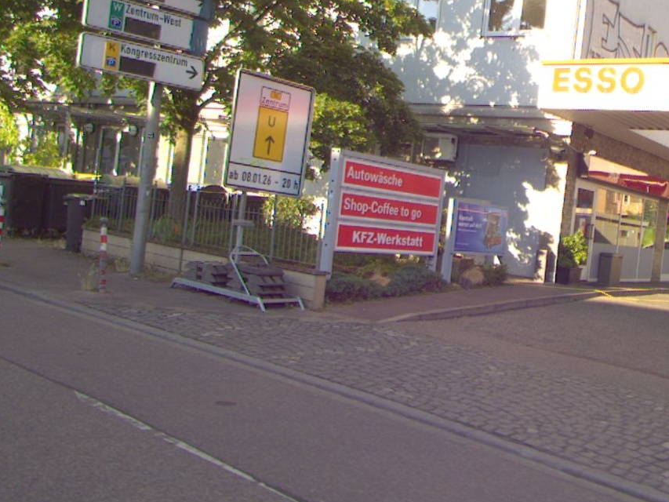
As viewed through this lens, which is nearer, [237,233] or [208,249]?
[208,249]

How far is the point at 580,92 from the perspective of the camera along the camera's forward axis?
14.1m

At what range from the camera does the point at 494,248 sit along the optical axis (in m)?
14.7

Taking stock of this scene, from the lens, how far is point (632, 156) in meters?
18.5

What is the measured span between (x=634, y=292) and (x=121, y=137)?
17.7m

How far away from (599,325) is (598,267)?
6.24m

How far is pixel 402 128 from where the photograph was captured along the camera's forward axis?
15.3 m

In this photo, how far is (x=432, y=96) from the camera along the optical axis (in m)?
18.4

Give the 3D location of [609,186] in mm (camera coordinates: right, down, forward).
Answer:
(6497, -1488, 17572)

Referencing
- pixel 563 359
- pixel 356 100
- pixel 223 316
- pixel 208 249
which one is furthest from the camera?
pixel 356 100

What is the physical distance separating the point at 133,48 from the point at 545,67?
7.32 meters

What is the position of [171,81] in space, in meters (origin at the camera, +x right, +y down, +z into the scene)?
(-2.48, -2.58, 12.99)

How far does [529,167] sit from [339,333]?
882 cm

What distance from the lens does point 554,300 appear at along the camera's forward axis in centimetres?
1362

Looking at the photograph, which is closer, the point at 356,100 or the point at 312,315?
the point at 312,315

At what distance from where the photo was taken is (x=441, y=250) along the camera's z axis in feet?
48.9

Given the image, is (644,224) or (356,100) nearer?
(356,100)

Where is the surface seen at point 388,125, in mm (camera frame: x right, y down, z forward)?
(1073, -2369, 15289)

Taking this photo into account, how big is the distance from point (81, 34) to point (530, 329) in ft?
29.6

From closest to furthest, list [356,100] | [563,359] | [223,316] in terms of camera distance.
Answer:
[563,359] < [223,316] < [356,100]

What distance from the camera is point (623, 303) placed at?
14414mm

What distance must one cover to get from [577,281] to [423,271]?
489 centimetres

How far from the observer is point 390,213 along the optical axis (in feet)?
40.6
